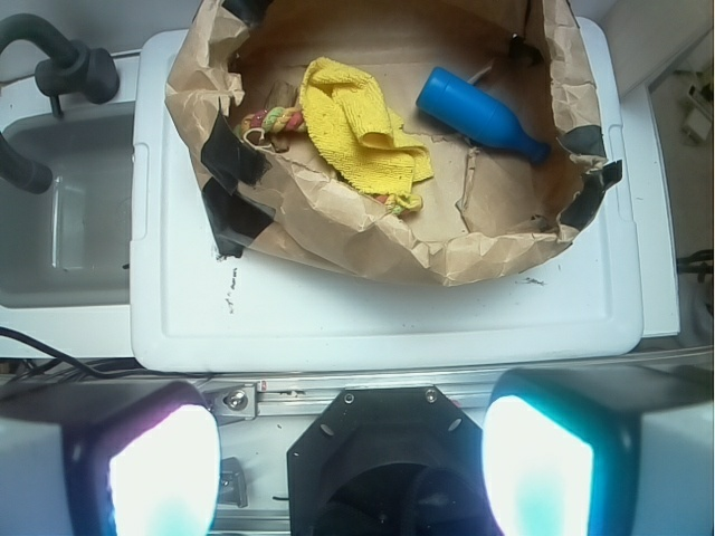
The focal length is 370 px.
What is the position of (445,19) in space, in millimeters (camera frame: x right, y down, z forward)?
(82, -197, 274)

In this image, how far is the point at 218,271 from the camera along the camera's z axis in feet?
0.962

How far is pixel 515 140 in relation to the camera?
0.268m

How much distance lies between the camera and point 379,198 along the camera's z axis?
272 millimetres

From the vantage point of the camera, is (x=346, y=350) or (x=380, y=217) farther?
(x=346, y=350)

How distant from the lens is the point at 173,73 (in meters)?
0.203

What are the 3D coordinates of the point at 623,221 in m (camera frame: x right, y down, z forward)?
(0.234, -0.043, 0.288)

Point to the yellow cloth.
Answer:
[360, 125]

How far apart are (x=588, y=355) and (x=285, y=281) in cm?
24.6

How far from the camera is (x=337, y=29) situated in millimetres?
286

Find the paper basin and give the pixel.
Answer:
(334, 223)

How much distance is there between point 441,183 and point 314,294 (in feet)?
0.434

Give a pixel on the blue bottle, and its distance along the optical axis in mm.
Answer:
(477, 114), 263 mm

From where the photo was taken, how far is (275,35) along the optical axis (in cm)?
28.3

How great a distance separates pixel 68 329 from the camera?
313mm

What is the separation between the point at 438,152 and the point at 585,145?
0.393 feet

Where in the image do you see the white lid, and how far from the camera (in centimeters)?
(380, 323), 28.6 centimeters

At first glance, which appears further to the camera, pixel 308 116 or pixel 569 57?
pixel 308 116

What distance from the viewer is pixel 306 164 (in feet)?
0.953

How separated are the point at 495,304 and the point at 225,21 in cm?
26.6

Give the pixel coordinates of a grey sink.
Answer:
[62,212]

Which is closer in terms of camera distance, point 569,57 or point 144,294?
point 569,57
